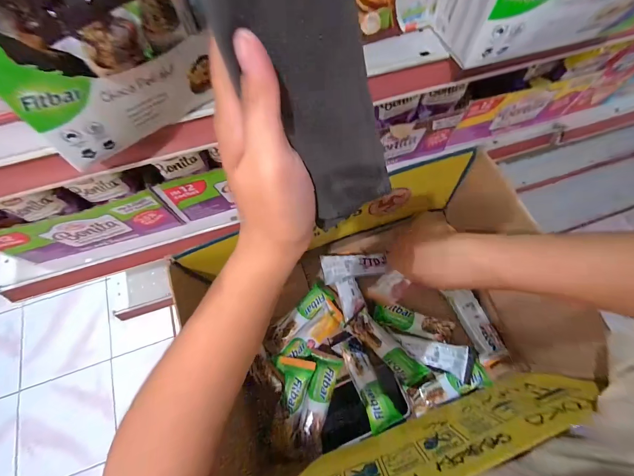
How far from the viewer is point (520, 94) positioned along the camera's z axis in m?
0.401

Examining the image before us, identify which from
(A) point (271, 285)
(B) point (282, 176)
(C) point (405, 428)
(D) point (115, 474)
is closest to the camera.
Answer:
(B) point (282, 176)

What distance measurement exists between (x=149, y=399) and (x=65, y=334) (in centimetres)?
118.0

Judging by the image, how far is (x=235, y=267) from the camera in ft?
0.599

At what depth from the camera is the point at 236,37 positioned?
11.9 cm

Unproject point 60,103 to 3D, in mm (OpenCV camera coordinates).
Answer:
(-154, -81, 171)

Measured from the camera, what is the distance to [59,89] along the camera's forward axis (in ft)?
0.544

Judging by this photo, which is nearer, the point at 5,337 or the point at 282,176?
the point at 282,176

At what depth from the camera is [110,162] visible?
243 mm

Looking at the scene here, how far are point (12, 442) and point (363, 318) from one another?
4.173 feet

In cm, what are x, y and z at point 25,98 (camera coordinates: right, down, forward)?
(-16.6, -7.9, 16.2)

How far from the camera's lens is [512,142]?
1.652ft

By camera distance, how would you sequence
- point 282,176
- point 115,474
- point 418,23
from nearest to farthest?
point 282,176
point 115,474
point 418,23

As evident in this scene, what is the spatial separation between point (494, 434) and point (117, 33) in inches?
16.43

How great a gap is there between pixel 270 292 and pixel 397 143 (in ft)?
1.054

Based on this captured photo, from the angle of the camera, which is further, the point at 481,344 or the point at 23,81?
the point at 481,344

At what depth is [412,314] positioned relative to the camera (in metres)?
0.438

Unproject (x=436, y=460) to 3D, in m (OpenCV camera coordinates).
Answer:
(0.113, 0.210, 0.269)

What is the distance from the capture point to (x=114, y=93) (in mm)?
182

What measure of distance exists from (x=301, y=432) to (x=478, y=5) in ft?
1.627

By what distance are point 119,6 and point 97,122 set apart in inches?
3.02

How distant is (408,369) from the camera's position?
0.406 m

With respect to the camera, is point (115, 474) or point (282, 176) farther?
point (115, 474)
